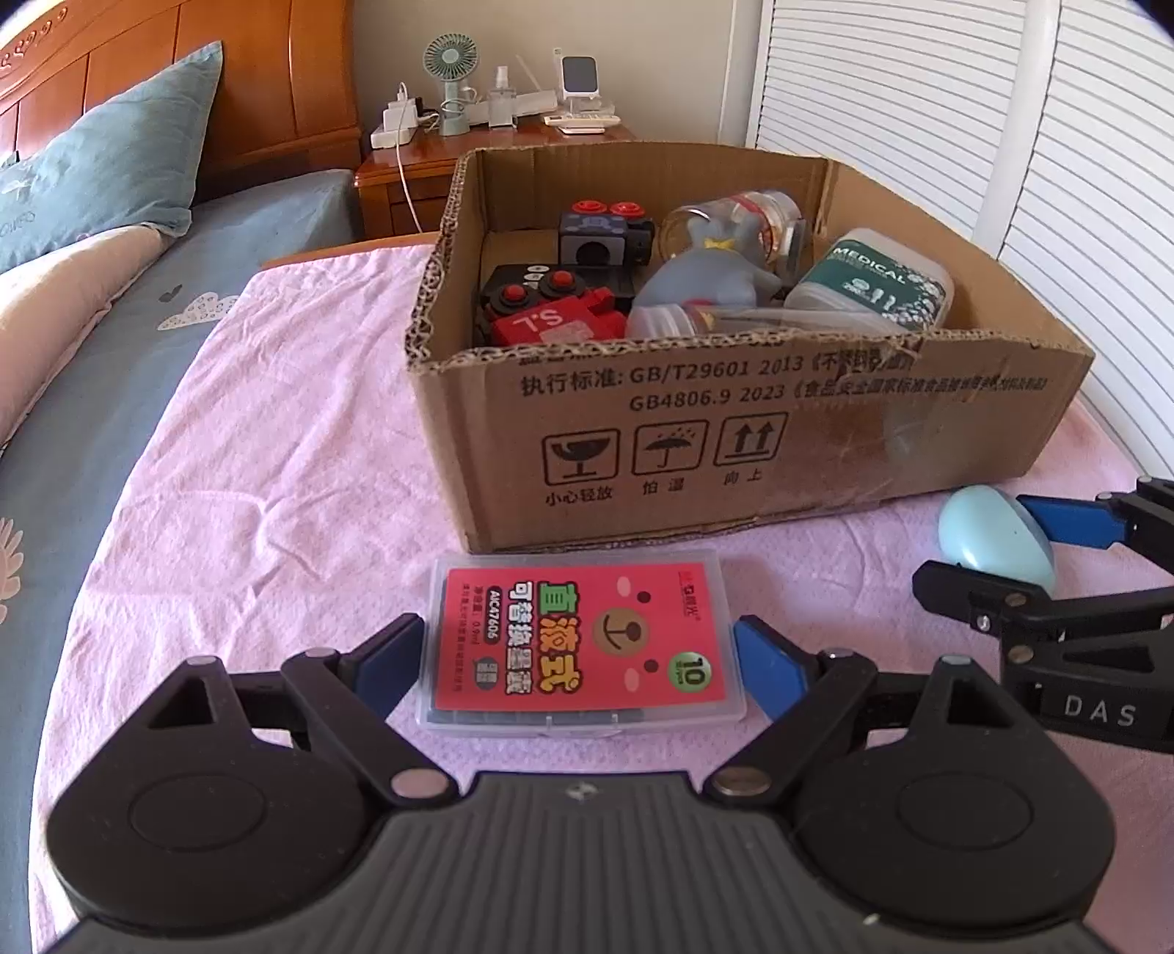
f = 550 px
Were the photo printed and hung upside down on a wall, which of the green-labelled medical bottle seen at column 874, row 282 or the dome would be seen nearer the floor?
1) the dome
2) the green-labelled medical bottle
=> 2) the green-labelled medical bottle
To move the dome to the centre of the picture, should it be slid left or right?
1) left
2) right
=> 1) left
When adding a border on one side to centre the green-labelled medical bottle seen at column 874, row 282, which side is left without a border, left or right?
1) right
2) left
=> 2) left
